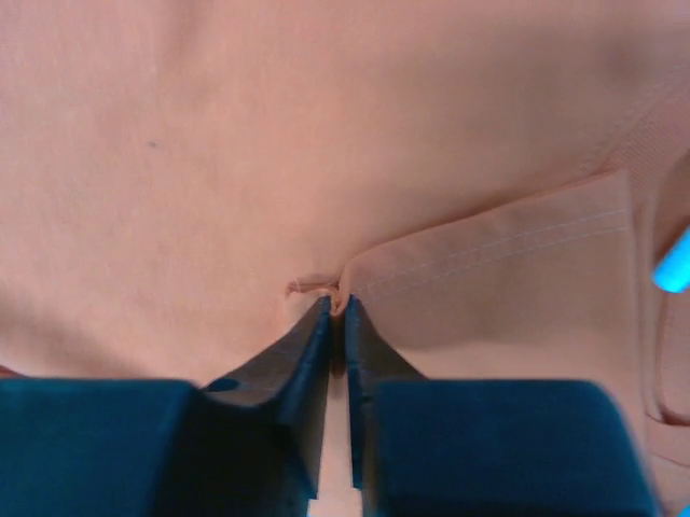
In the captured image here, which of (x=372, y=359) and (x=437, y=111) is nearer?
(x=372, y=359)

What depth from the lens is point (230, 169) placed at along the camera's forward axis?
5.54 inches

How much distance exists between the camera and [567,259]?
0.489 feet

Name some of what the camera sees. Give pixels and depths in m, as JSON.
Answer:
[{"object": "orange cloth", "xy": [339, 293], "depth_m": 0.156}]

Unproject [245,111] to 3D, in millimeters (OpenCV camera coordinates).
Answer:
(-34, -46, 133)

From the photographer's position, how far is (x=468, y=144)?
5.44 inches

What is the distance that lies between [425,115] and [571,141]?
5.0 cm

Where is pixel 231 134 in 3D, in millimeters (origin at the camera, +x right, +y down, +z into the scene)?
(-39, -39, 136)

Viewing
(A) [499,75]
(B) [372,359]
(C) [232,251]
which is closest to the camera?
(B) [372,359]

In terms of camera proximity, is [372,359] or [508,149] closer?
[372,359]

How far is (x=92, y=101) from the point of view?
0.13m

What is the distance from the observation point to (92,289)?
159 mm

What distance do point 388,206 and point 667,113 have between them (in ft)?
0.31

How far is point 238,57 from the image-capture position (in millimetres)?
127

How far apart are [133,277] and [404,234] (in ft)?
0.33

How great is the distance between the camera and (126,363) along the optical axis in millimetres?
174

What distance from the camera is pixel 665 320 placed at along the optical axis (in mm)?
164

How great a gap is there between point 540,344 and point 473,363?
2.6 cm
